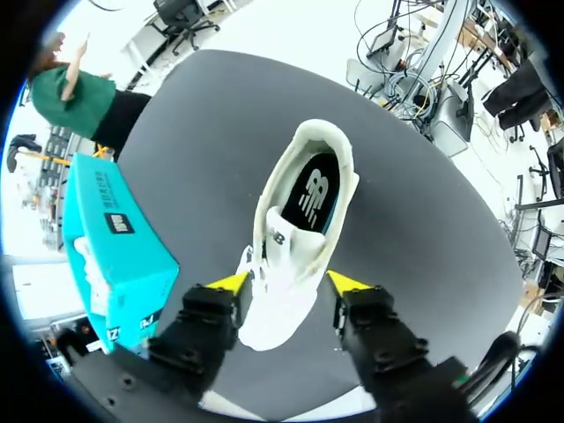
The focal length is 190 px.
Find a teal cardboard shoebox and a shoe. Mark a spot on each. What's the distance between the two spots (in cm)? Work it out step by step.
Teal cardboard shoebox: at (137, 268), depth ≈ 19.8 cm
Shoe: at (312, 182), depth ≈ 19.4 cm
Offset across the image ≈ 27.2 cm
Depth offset = 19.8 - 19.4 = 0.4 cm
Total distance = sqrt(offset across the image^2 + depth offset^2) = sqrt(27.2^2 + 0.4^2) = 27.2 cm
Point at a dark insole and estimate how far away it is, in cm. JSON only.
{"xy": [308, 209], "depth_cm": 19.6}
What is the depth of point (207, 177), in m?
0.281
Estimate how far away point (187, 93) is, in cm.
31.2
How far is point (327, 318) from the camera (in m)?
0.230
